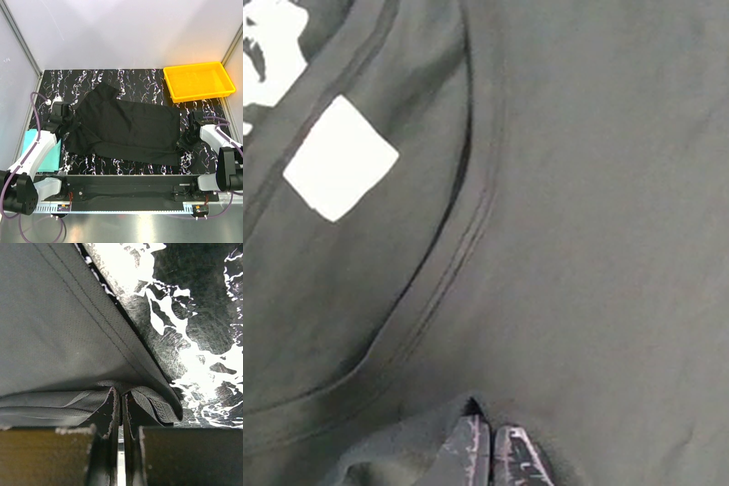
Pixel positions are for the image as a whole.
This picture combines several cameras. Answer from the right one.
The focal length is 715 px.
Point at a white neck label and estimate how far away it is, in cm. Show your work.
Position in the image: (342, 159)
Edges: (301, 196), (371, 126)
Apparent size = √((371 - 301)² + (196 - 126)²) = 99 px
Actual size ≈ 3.3 cm
Depth = focal length · actual size / apparent size = 715 · 3.3 / 99 = 23.8 cm
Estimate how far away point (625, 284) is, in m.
0.279
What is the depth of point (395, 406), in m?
0.252
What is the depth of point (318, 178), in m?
0.231
